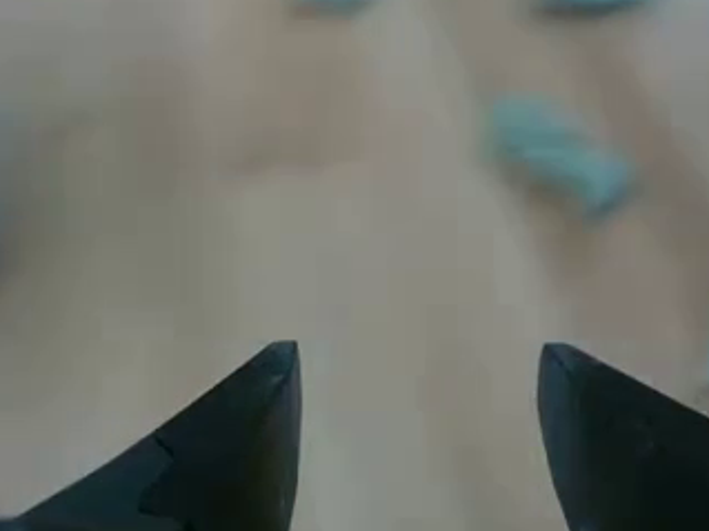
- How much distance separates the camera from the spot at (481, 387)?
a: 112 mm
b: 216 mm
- b: 216 mm
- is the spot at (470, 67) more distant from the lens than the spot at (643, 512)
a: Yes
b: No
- a: Yes
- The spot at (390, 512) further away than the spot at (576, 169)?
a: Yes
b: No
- b: No
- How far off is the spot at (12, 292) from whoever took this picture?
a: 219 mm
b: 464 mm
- a: 219 mm
